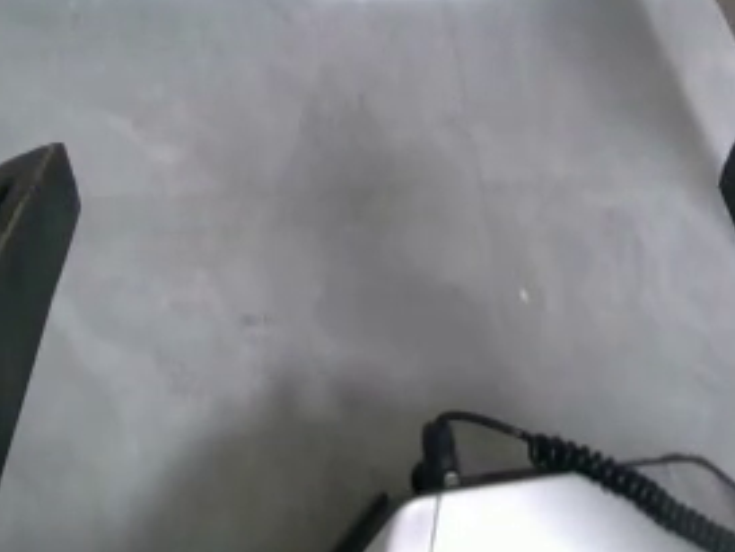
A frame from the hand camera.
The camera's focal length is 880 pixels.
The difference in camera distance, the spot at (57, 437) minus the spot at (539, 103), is -22.0 cm.
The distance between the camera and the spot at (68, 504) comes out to 79.4 cm.
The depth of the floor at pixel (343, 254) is 91.8 cm.
